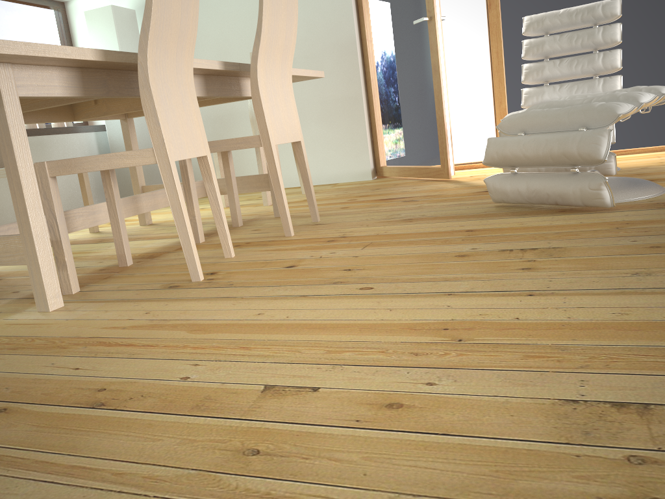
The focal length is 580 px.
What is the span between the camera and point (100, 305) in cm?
171

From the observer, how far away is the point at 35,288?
5.60 ft

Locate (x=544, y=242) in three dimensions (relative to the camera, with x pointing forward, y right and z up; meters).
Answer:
(1.78, 0.66, -0.03)

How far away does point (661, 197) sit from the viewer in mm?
2253

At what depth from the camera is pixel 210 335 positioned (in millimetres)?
1315

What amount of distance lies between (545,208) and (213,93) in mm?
1491

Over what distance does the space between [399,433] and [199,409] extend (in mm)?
348

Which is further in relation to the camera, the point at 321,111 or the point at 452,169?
the point at 321,111

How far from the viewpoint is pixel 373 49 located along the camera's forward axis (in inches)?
166

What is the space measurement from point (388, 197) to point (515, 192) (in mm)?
995

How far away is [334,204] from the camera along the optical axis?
10.8 feet

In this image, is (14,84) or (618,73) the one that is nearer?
(14,84)

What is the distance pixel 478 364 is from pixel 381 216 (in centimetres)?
171

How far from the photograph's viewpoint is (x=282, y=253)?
2.13m

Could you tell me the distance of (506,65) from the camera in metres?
4.06

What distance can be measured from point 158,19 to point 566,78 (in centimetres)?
266

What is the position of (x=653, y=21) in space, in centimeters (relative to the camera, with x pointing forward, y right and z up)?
(370, 206, 135)

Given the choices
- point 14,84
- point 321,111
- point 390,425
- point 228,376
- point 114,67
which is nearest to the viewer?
point 390,425

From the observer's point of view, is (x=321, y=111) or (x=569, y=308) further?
(x=321, y=111)

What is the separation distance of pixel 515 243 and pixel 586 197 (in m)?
0.50

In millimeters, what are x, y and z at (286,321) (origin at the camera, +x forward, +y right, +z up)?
(1342, -107, -209)

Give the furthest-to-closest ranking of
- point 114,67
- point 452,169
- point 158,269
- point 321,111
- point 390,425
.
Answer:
point 321,111, point 452,169, point 158,269, point 114,67, point 390,425

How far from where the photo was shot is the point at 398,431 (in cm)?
81
